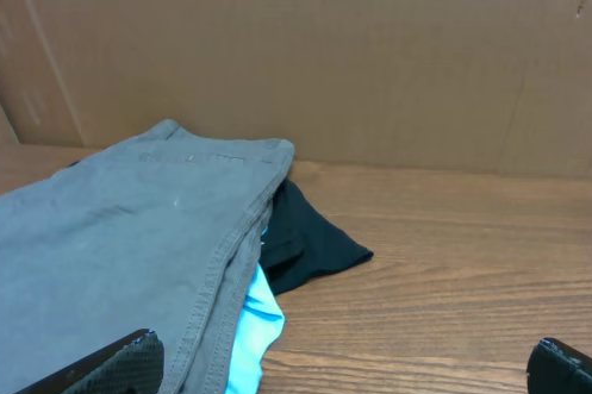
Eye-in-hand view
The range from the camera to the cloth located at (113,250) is 328 millimetres.
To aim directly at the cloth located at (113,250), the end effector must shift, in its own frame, down.
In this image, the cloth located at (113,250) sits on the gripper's left.
